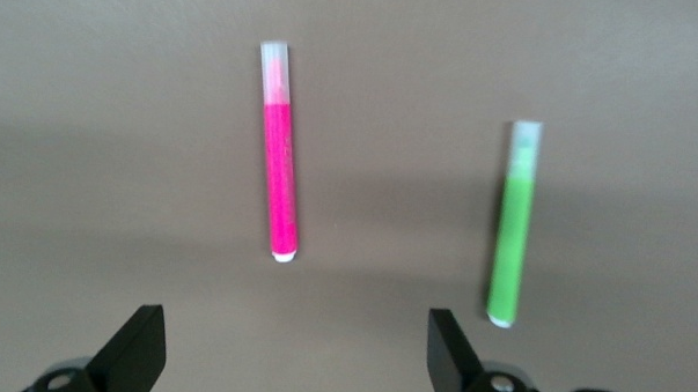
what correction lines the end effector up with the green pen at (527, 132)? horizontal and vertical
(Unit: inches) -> 5.1 inches to the right; 2.4 inches up
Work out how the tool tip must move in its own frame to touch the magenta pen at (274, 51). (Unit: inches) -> 0.8 inches to the left; 4.3 inches up; 4.2 inches forward
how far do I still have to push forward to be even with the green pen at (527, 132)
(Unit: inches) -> 4.4 inches
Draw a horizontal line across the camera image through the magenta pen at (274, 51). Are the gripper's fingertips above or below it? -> below
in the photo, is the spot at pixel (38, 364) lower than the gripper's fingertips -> yes
